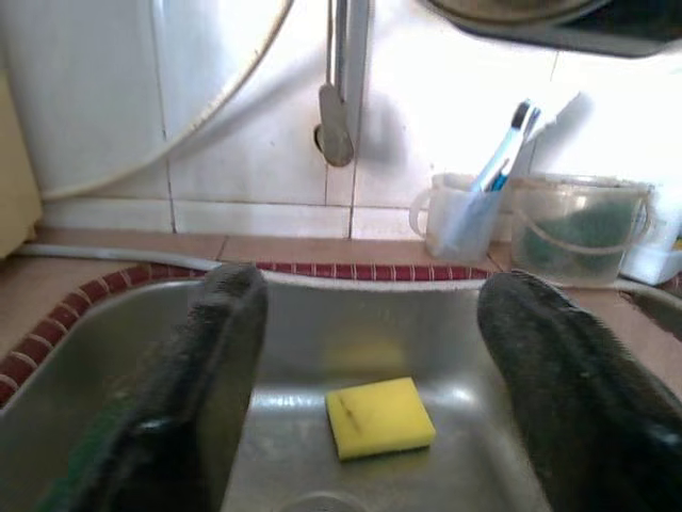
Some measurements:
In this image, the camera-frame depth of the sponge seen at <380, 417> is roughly 0.416 m.
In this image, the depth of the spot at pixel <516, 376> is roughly 0.085 m.
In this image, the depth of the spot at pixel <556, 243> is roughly 0.380 m.
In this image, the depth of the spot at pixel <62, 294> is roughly 0.334 m.
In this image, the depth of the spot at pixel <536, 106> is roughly 0.360 m.
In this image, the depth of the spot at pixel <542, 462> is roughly 0.073 m.
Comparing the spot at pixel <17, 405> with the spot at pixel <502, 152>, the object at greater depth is the spot at pixel <502, 152>.
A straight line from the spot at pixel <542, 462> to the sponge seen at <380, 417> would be 0.364 m long.
